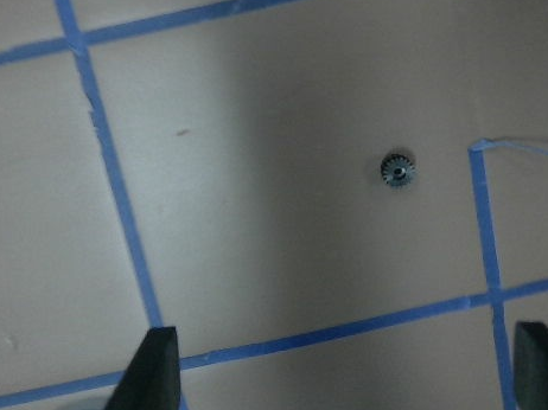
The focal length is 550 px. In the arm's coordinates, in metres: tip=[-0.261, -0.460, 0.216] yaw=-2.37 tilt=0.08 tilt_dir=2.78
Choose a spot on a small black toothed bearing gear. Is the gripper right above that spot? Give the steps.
Small black toothed bearing gear: at (397, 168)
Where the gripper would land: (309, 163)
Offset right in the picture ≈ 0.060 m
Offset up in the picture ≈ -0.004 m
Picture right, in the arm's axes = (cos(yaw), sin(yaw)) = (cos(-2.37), sin(-2.37)) = (-0.717, -0.697)
Picture up, in the arm's axes = (-sin(yaw), cos(yaw)) = (0.697, -0.717)
Move = offset right · picture right + offset up · picture up = 0.060 · (-0.717, -0.697) + (-0.004) · (0.697, -0.717) = (-0.046, -0.039) m
Goal = tip + move = (-0.261, -0.460) + (-0.046, -0.039) = (-0.307, -0.499) m
Length of the move = √((-0.046)² + (-0.039)²) = 0.060 m
Lined up (within 0.02 m)? 0.060 ≥ 0.02, so no
